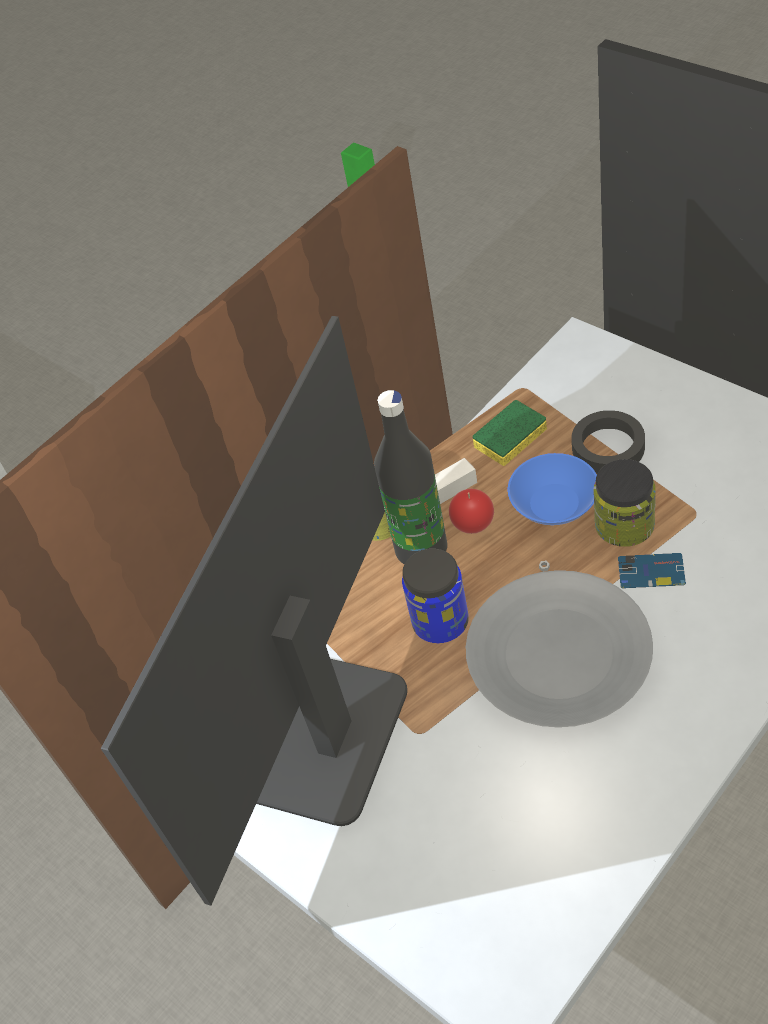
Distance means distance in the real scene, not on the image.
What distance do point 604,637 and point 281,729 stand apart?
45.3 centimetres

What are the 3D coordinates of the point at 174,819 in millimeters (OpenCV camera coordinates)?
(-207, 303, 1230)

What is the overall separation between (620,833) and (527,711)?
19.0 cm

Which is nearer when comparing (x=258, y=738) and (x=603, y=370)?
(x=258, y=738)

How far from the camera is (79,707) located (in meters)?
2.008

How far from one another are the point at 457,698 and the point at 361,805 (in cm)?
19.0

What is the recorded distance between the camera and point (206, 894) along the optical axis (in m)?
1.333

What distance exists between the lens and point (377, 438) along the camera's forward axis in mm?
2348

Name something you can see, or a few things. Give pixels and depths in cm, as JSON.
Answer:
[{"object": "sponge", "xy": [509, 432], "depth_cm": 185.3}]

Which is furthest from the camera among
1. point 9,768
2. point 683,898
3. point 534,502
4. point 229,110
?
point 229,110

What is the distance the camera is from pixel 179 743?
3.974 feet

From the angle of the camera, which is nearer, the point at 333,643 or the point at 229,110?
the point at 333,643

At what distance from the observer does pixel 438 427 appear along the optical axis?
250.6cm

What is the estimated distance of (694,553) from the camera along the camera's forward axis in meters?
1.697

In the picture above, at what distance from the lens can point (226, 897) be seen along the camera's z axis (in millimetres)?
2492

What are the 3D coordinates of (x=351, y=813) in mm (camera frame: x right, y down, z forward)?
(-40, 367, 1519)

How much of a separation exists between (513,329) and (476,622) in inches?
74.06

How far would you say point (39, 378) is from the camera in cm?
357.8
